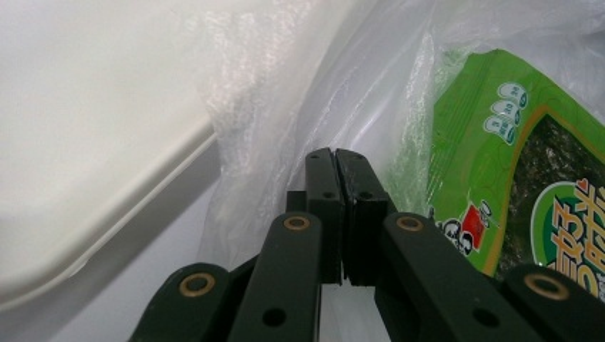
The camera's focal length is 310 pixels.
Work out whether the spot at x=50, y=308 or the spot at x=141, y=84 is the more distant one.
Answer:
spot at x=141, y=84
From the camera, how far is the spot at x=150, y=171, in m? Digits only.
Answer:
0.096
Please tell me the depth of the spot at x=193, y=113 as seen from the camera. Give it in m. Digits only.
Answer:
0.097
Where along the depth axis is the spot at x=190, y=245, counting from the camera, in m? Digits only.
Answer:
0.095
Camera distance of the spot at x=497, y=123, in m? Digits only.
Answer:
0.115
